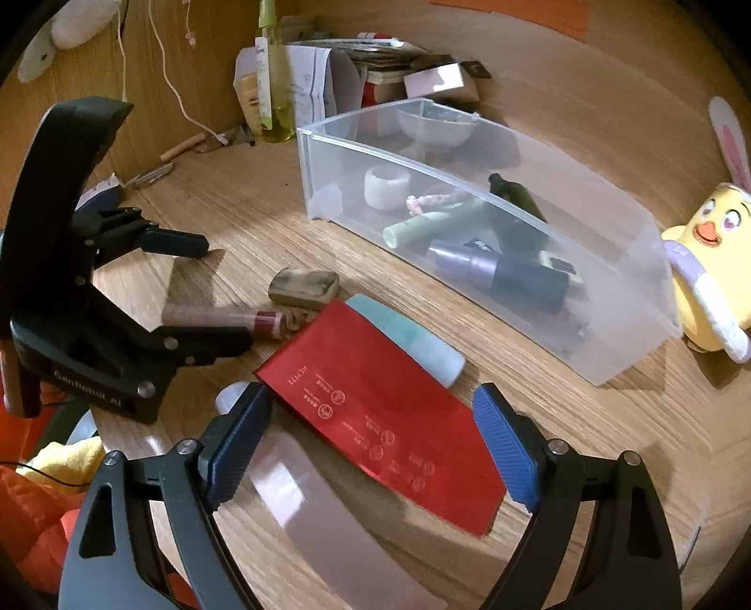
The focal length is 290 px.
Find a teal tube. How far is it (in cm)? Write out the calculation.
Position in the image: (413, 338)
Edge pixels: (364, 295), (459, 375)
Apparent size = sqrt((459 - 364)^2 + (375 - 295)^2) = 124 px
Actual size: about 6.8 cm
Depth = focal length * actual size / apparent size = 290 * 6.8 / 124 = 15.9 cm
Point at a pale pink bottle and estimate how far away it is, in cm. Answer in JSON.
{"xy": [329, 516], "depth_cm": 9.6}
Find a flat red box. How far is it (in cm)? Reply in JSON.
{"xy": [385, 413], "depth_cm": 11.4}
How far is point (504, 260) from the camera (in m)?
0.141
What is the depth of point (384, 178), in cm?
15.5
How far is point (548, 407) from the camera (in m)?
0.137
